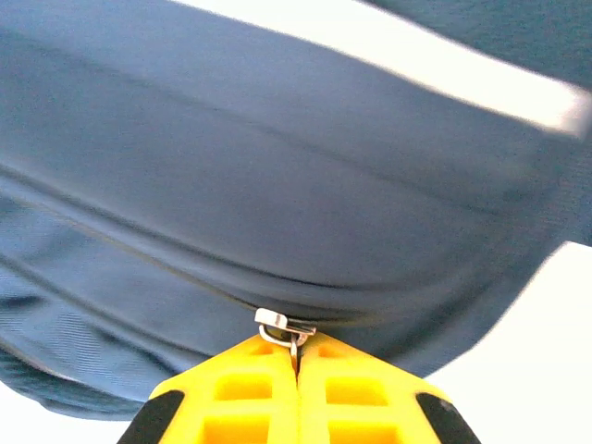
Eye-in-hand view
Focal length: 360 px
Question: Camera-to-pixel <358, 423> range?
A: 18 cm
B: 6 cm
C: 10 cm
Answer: B

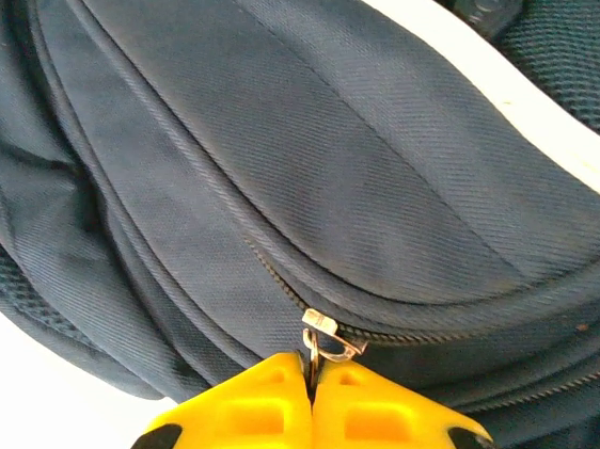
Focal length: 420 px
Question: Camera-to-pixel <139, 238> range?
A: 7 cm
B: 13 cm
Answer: B

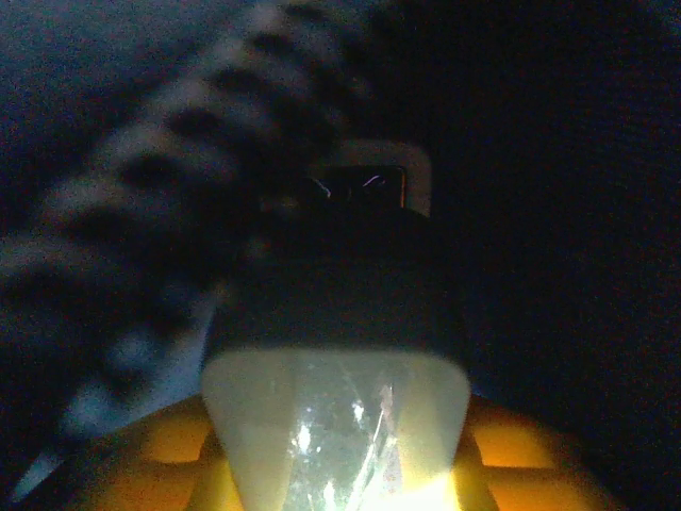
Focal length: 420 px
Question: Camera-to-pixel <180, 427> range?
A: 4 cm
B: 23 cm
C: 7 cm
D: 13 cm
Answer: C

